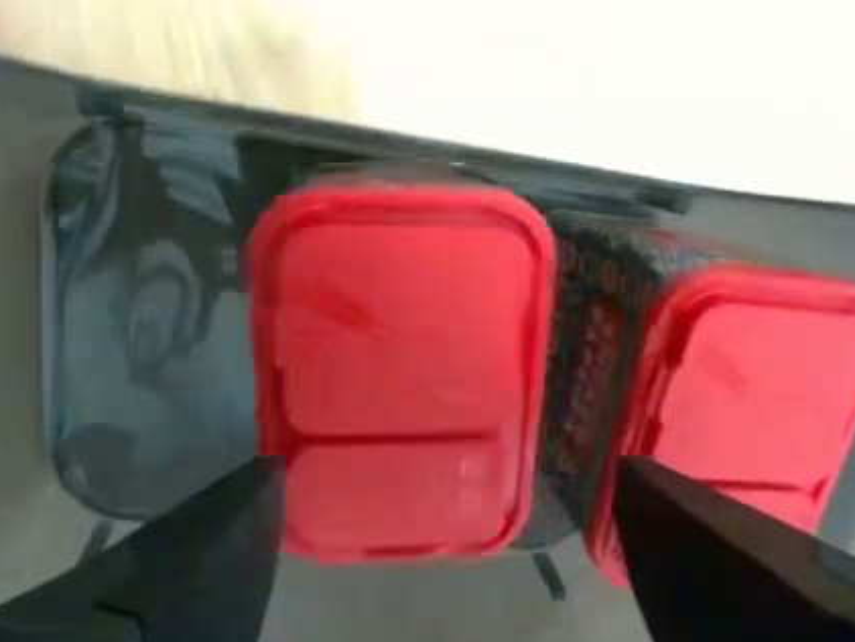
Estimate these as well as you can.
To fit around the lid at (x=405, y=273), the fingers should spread 0.047 meters.
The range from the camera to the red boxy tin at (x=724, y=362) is 0.116 meters.
